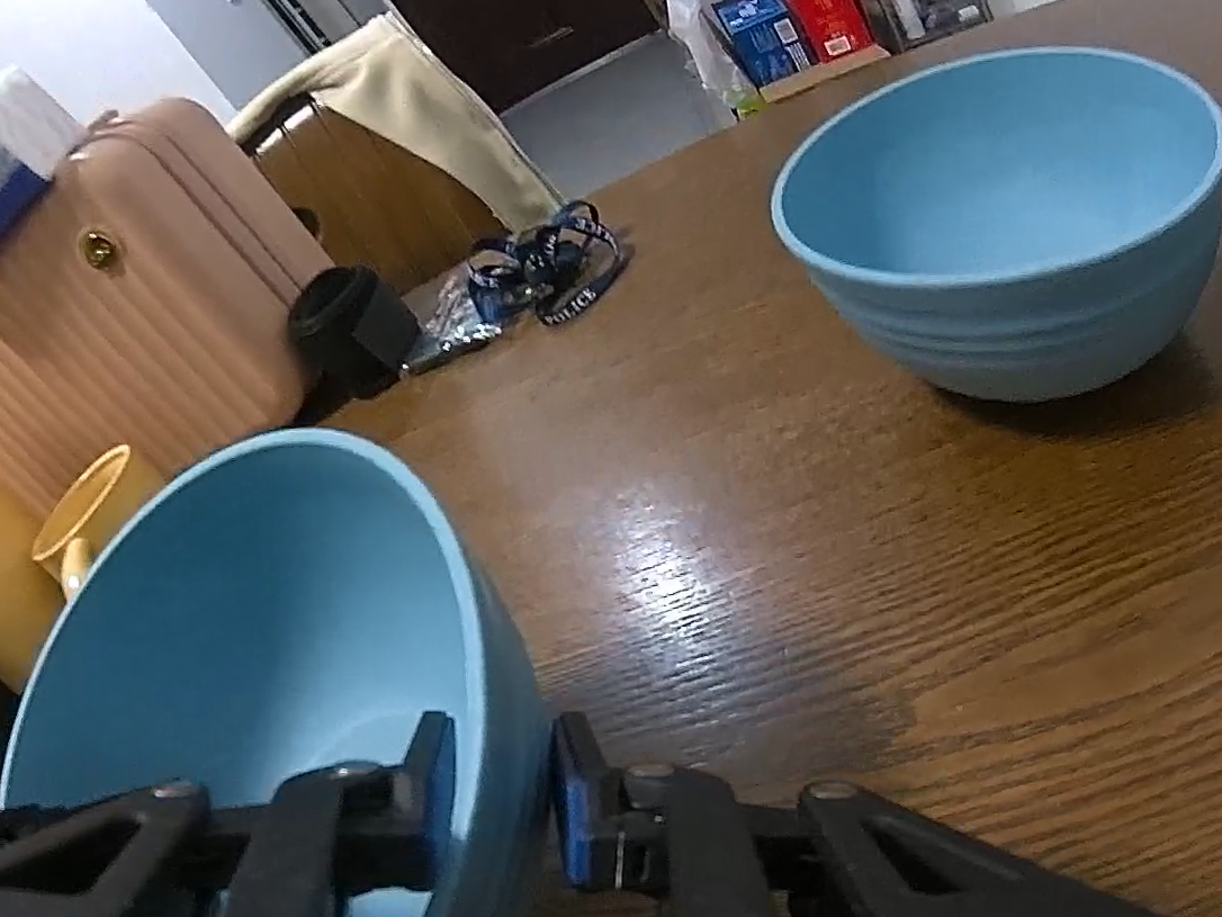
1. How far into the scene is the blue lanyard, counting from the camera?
around 45.2 cm
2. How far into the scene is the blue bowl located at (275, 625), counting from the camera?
around 20.2 cm
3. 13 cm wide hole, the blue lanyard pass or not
yes
